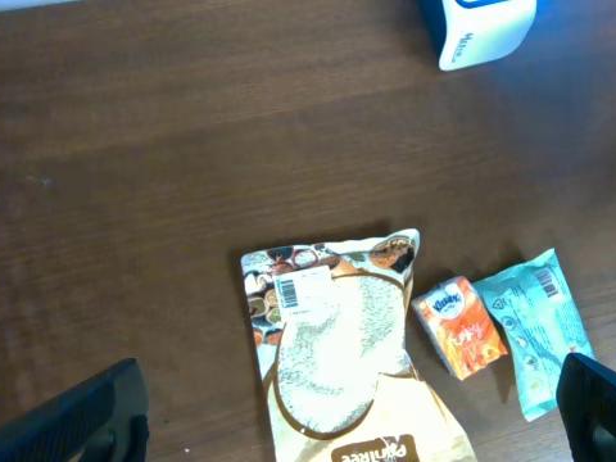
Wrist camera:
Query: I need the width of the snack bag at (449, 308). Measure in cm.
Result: roughly 5.2 cm
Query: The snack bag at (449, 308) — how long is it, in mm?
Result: roughly 76 mm
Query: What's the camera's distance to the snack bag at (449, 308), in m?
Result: roughly 0.351 m
